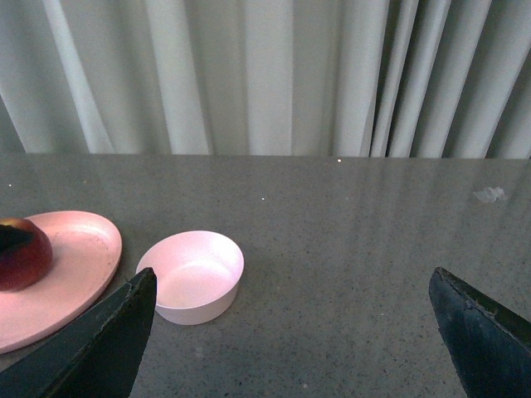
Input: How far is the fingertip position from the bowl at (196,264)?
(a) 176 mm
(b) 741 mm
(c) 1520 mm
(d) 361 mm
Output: (d)
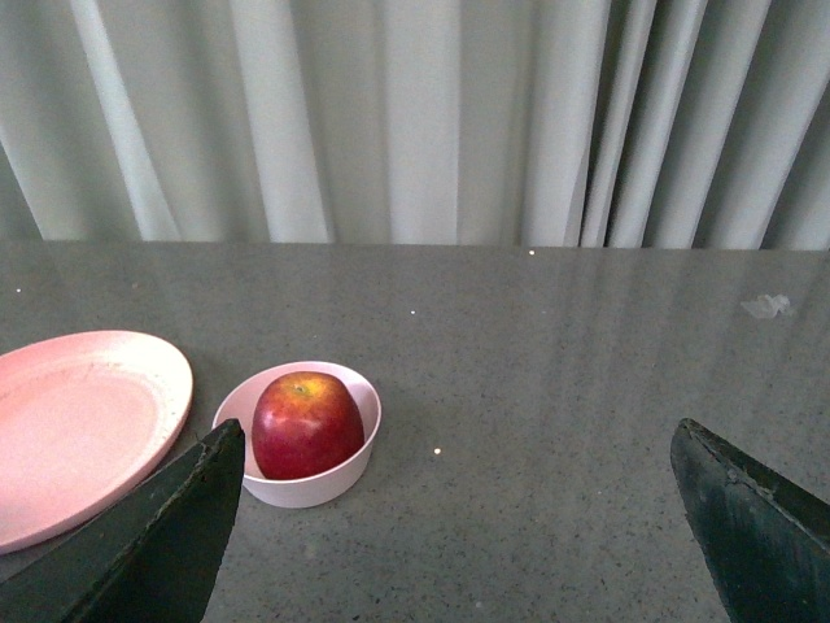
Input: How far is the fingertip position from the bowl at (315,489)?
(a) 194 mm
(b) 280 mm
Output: (b)
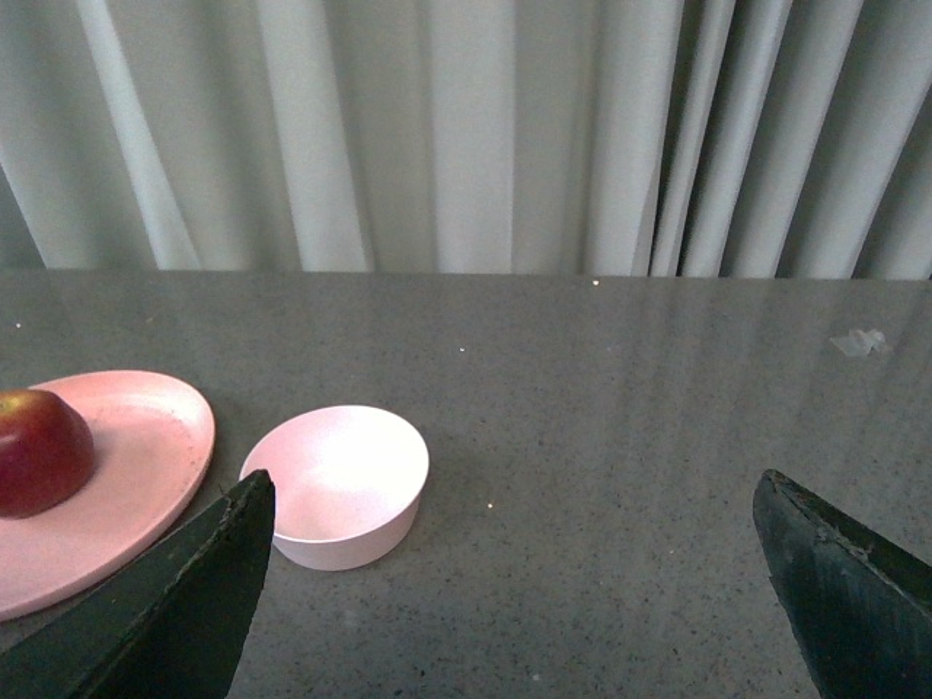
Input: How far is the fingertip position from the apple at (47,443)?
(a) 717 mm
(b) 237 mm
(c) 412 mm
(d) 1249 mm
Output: (c)
